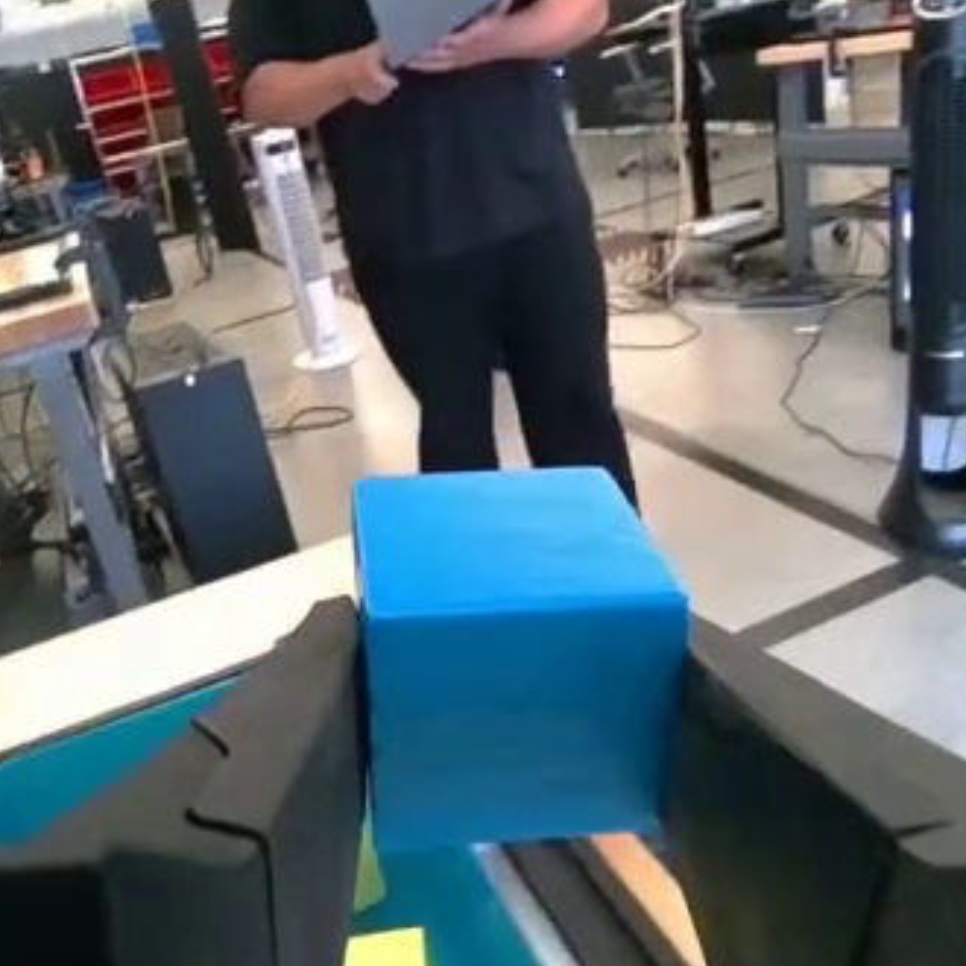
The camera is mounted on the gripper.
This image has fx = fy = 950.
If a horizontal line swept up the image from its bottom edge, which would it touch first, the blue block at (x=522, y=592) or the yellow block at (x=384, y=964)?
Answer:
the yellow block
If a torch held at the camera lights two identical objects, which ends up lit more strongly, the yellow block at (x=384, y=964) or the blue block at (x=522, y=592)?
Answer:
the blue block
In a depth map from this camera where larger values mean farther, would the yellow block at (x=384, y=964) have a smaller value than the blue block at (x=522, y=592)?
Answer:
no
